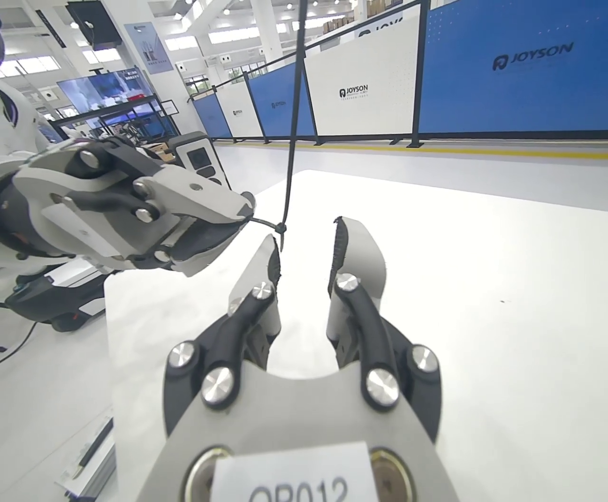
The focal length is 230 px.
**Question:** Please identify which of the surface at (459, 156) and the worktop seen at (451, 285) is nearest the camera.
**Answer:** worktop seen at (451, 285)

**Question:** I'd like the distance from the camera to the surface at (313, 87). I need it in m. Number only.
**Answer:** 2.64

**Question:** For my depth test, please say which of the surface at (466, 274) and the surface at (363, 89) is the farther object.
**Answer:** surface at (363, 89)

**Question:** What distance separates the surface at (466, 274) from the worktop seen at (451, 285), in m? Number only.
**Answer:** 0.03

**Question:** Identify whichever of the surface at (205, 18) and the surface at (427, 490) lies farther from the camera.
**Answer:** surface at (205, 18)

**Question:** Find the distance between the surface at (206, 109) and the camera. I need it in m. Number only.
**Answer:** 4.40

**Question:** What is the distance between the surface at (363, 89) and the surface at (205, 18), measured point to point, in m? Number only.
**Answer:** 4.36

